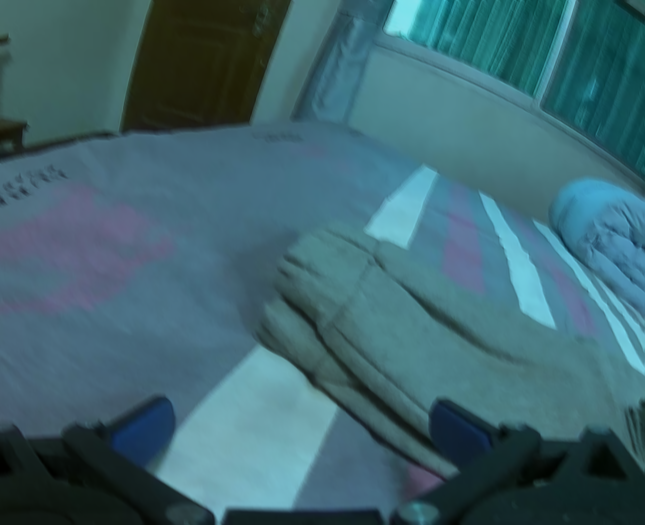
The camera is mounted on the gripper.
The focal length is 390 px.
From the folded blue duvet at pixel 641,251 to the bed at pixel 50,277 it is 111 centimeters.
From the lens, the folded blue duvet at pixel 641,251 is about 75 centimeters away.
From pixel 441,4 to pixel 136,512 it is 192 centimeters.
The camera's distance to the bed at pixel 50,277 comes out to 18 centimeters.
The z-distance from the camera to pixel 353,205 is 49 centimeters.
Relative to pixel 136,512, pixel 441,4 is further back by 138 centimeters.
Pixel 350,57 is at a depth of 143 centimeters.
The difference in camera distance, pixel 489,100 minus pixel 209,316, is 126 centimeters.
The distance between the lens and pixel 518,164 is 151 centimeters.
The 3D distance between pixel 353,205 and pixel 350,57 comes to 120 centimeters.
